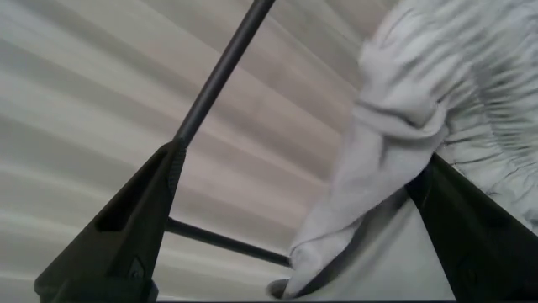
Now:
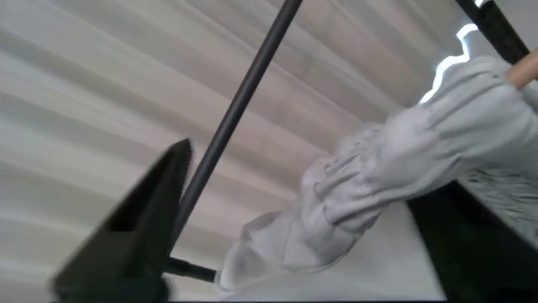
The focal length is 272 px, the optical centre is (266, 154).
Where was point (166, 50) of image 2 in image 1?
out of view
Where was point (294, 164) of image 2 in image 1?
[287, 131]
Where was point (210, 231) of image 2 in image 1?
[197, 193]
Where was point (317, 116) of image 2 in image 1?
[314, 82]
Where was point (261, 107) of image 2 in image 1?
[256, 68]
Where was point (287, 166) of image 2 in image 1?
[280, 132]
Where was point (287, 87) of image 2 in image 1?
[286, 49]
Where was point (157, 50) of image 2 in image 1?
out of view
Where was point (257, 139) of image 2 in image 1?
[251, 102]
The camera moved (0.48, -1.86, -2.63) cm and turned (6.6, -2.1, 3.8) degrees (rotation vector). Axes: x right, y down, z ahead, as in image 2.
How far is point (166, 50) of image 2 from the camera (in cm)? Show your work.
Match in image 1: out of view, so can't triangulate
Depth: about 91.8 cm
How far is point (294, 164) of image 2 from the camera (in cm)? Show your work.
Match in image 1: (287, 131)
Lens distortion: small
Without the rotation = (287, 131) rotated by (-6.6, 2.1, -3.8) degrees = (296, 161)
Parallax in y = 161 - 164 = -3 px, too small to triangulate
Depth: about 127.4 cm
